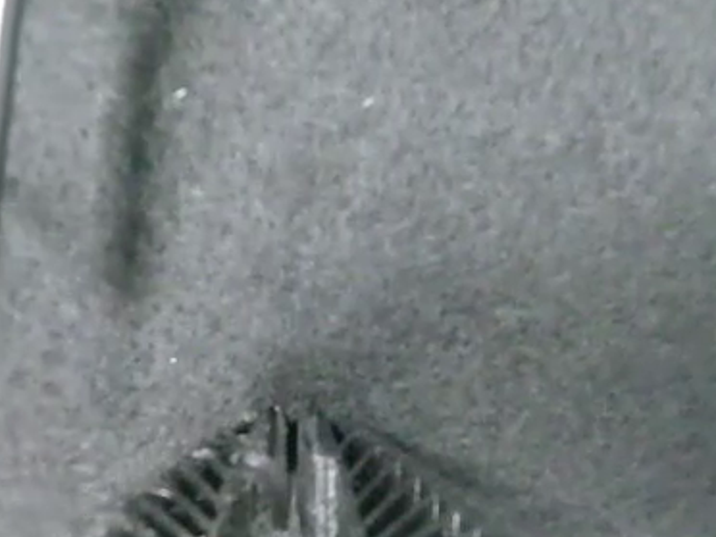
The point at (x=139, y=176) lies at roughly 0.108 metres from the camera.
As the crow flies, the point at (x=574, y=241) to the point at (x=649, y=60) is 0.022 metres.
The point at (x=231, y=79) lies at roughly 0.104 metres from the camera.
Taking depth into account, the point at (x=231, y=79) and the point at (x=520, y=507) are 0.068 metres apart.
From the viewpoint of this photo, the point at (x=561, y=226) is 0.106 metres away.
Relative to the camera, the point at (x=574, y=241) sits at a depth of 0.107 metres.
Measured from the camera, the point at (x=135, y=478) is 0.121 metres away.
